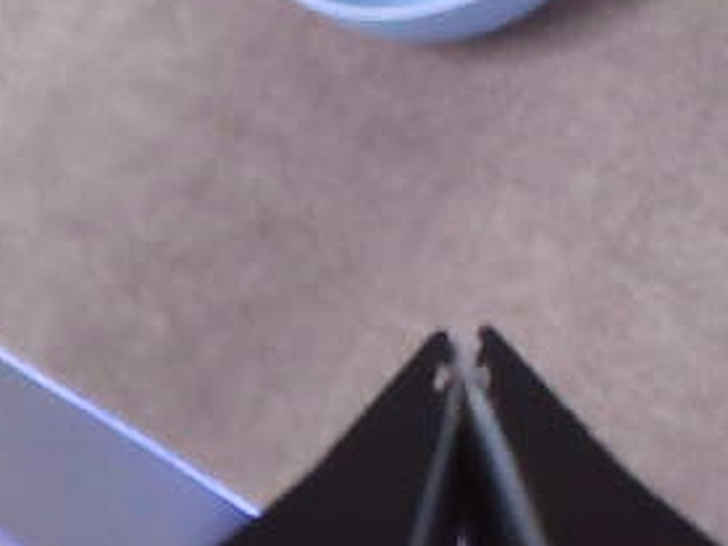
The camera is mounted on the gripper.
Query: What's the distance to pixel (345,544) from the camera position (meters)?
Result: 0.088 m
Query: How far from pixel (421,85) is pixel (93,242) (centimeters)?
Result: 13.2 cm
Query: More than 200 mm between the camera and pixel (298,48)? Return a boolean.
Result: true
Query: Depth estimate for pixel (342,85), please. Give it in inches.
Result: 16.5 in
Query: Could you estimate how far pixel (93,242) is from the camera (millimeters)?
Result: 437 mm
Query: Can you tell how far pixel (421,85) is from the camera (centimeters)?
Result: 40.8 cm
